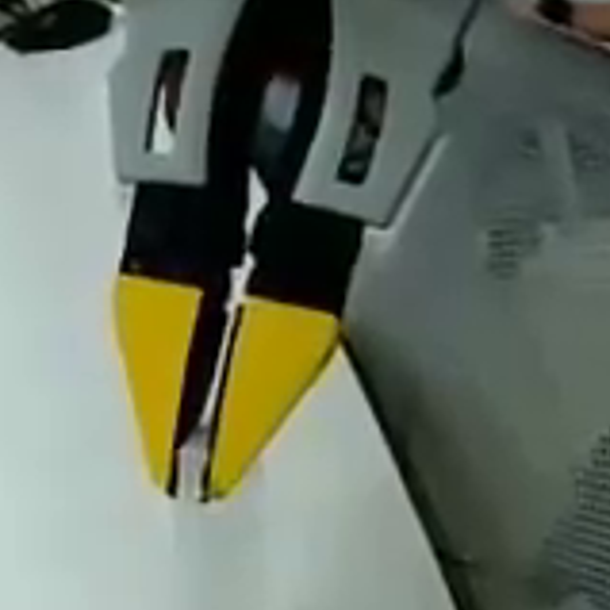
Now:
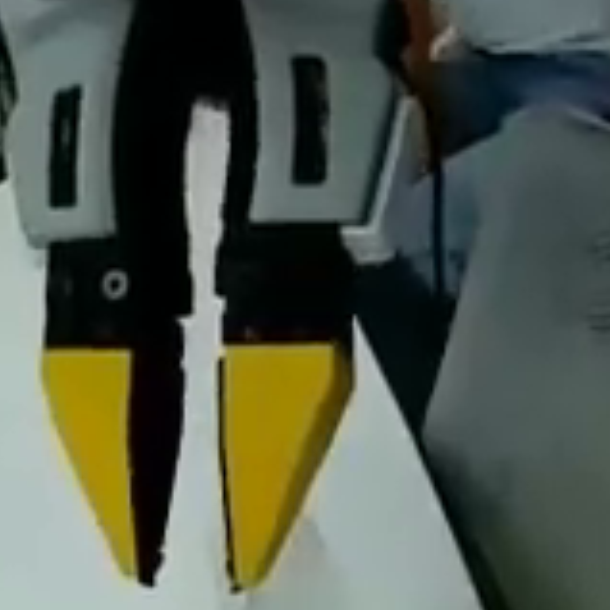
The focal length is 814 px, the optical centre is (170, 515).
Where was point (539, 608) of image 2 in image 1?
[455, 504]
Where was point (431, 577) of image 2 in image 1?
[349, 467]
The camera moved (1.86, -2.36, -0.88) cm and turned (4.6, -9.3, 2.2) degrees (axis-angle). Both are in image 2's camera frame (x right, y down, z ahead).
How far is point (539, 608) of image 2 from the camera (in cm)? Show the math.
In image 1: (455, 504)
Lens distortion: too large to triangulate
Estimated depth ~ 31.4 cm
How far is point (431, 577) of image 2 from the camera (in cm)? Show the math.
In image 1: (349, 467)
Lens distortion: too large to triangulate
Estimated depth ~ 32.5 cm
